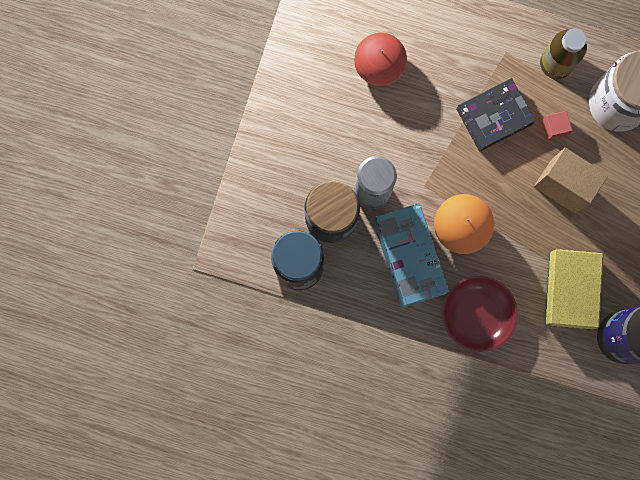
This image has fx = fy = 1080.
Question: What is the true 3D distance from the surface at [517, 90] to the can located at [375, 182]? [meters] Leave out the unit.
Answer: 0.28

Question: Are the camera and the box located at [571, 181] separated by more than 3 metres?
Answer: nope

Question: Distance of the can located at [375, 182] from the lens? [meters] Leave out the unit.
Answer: 1.44

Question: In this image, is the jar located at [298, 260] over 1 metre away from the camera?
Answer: yep

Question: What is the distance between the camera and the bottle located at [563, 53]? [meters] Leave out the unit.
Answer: 1.50

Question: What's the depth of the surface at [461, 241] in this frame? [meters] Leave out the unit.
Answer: 1.50

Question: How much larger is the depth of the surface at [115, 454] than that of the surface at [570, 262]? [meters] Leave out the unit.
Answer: 0.83

